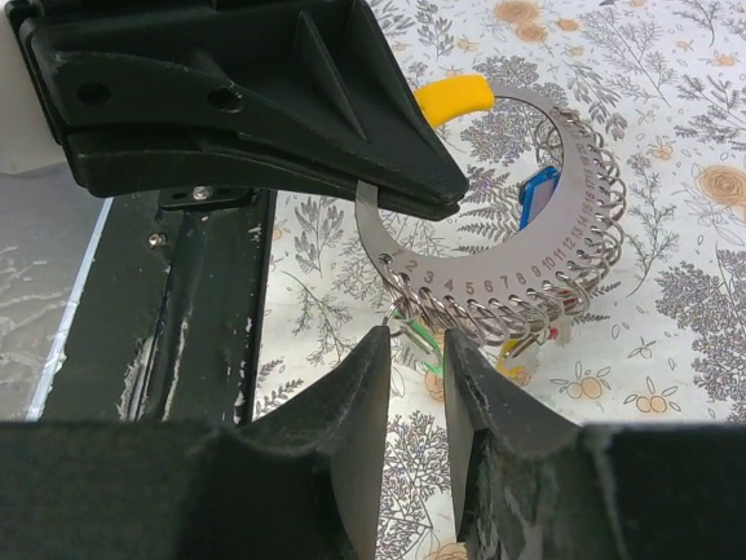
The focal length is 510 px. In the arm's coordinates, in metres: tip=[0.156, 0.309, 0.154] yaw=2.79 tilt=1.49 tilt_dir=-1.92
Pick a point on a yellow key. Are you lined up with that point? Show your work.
Yellow key: at (444, 100)
Where the gripper would land if it went straight down: (435, 472)
Gap right in the image ≈ 0.012 m
Gap up in the image ≈ 0.101 m
Image right, in the arm's axes = (cos(yaw), sin(yaw)) = (cos(2.79), sin(2.79)) = (-0.939, 0.344)
Image up, in the arm's axes = (-sin(yaw), cos(yaw)) = (-0.344, -0.939)
Move = gap right × image right + gap up × image up = 0.012 × (-0.939, 0.344) + 0.101 × (-0.344, -0.939) = (-0.046, -0.091) m
New position = tip + move = (0.156, 0.309) + (-0.046, -0.091) = (0.110, 0.218) m
Length of the move = √((-0.046)² + (-0.091)²) = 0.102 m
Lined up (within 0.02 m)? 0.102 ≥ 0.02, so no
